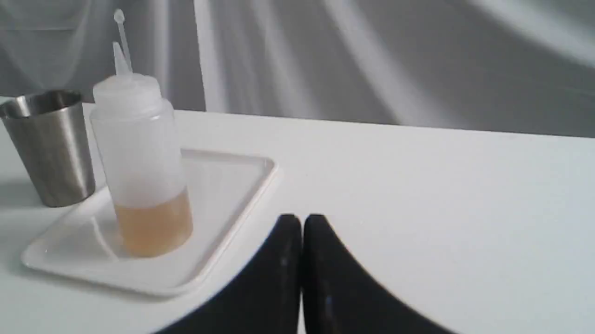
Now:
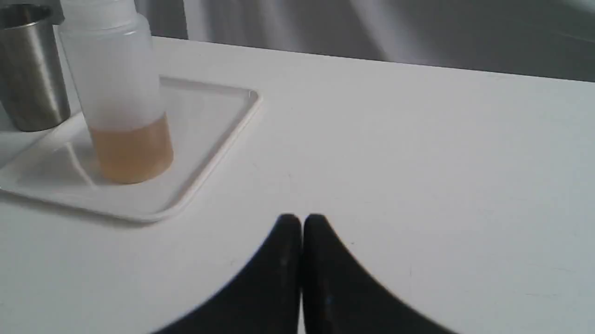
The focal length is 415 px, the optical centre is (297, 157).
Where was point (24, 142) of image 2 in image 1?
[51, 218]
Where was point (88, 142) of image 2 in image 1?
[112, 216]
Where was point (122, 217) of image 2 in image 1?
[143, 292]
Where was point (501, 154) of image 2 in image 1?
[517, 216]
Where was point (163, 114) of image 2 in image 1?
[185, 188]
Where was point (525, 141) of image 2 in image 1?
[540, 202]
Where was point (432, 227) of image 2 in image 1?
[452, 295]
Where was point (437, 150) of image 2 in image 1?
[451, 214]
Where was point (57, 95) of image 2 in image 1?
[84, 172]
